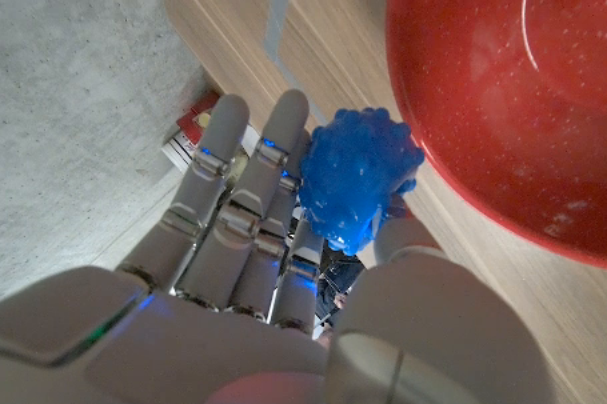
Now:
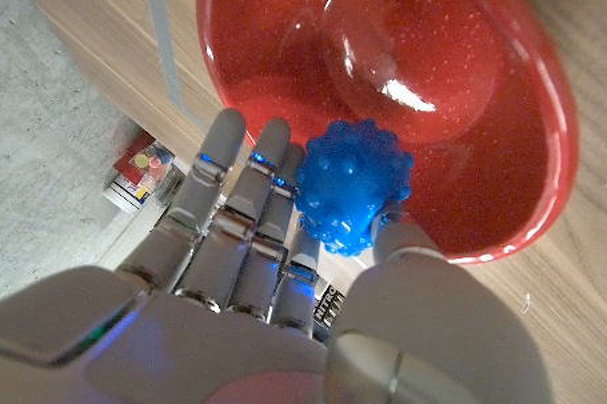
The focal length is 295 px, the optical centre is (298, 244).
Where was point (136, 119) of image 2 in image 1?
[214, 72]
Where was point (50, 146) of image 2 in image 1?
[125, 88]
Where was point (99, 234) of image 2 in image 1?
[149, 187]
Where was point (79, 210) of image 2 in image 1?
[137, 159]
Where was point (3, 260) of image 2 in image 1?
[64, 193]
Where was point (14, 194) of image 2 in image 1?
[85, 129]
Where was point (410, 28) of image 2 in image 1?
out of view
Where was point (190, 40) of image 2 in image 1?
out of view
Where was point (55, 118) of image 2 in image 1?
[135, 60]
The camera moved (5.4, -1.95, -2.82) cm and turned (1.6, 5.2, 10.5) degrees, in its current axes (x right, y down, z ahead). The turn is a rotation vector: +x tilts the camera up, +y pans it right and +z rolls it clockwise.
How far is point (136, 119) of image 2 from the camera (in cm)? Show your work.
In image 1: (214, 72)
Lens distortion: small, but non-square pixels can throw off triangulation
Depth by eye ≈ 55.6 cm
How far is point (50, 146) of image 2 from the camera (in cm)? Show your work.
In image 1: (125, 88)
Lens distortion: small, but non-square pixels can throw off triangulation
Depth by eye ≈ 60.7 cm
